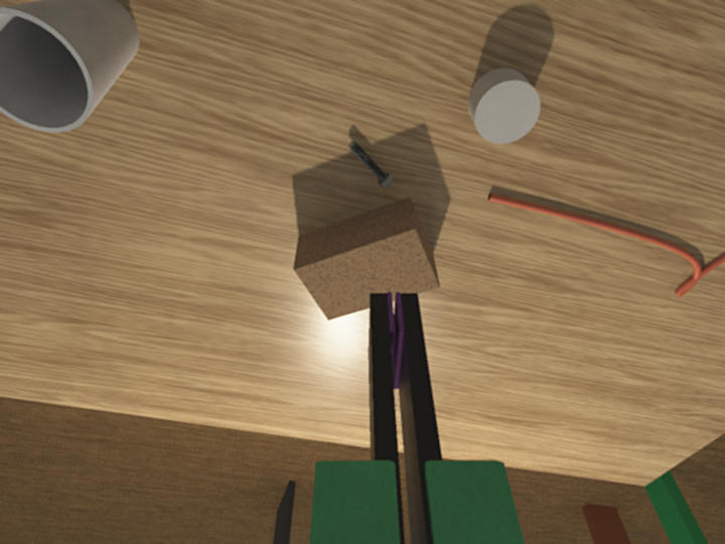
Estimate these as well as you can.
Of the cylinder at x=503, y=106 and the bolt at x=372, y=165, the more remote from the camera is the bolt.
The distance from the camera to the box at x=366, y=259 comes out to 419 mm.
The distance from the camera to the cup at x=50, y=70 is 312 mm.
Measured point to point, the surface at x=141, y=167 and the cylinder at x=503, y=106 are 318 mm apart.
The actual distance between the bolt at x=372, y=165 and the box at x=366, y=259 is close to 84 mm.
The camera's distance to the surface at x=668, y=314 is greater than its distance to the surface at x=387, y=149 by 141 mm.
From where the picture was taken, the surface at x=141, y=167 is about 415 mm away.
